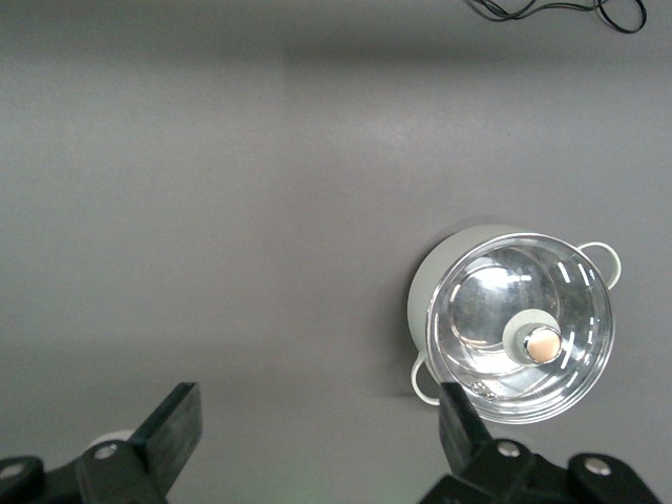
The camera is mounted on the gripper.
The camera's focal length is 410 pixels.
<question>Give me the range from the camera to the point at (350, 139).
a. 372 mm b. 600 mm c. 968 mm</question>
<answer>b</answer>
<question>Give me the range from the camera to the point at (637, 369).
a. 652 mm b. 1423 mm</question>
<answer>a</answer>
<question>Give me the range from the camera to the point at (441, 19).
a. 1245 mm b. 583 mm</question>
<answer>b</answer>
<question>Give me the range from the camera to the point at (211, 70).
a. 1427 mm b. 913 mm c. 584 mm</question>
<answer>c</answer>
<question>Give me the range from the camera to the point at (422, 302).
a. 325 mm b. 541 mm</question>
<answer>b</answer>
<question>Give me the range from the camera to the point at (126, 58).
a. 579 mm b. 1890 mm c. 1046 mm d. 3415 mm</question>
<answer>a</answer>
